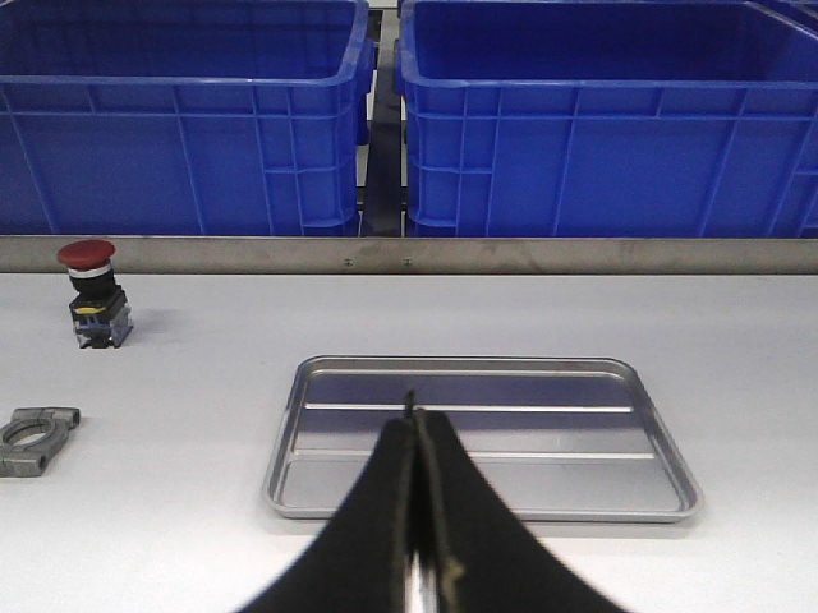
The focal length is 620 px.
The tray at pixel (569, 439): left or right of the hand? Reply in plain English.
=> Right, that's it.
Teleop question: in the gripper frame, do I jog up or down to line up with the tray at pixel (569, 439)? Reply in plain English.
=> The gripper should go down.
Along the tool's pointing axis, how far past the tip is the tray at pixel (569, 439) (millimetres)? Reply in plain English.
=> The tray at pixel (569, 439) is 228 millimeters ahead.
